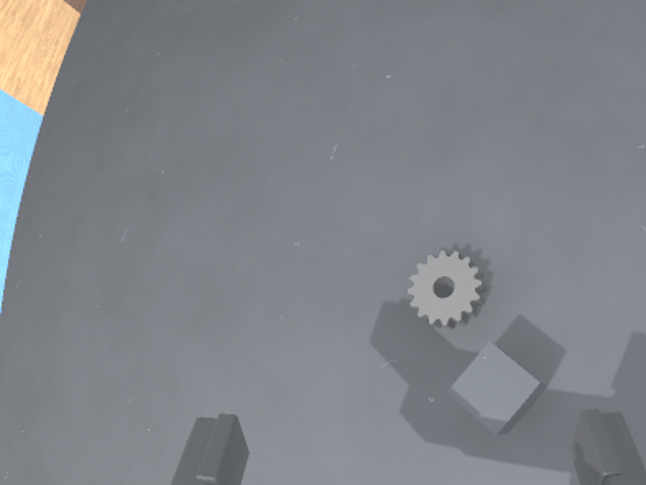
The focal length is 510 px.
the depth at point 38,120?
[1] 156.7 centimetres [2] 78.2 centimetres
[1]
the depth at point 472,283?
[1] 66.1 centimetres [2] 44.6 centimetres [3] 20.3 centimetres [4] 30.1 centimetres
[3]
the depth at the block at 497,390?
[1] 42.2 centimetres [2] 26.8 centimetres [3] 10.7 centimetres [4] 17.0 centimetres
[4]
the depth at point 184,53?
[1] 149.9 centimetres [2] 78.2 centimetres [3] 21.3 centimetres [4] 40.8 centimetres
[4]
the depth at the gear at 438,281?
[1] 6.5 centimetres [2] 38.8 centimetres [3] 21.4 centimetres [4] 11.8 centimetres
[3]
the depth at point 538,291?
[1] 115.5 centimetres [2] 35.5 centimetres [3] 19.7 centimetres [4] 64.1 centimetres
[3]
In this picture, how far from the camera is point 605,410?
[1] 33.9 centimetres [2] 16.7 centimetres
[2]
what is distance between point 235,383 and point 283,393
3.2 centimetres
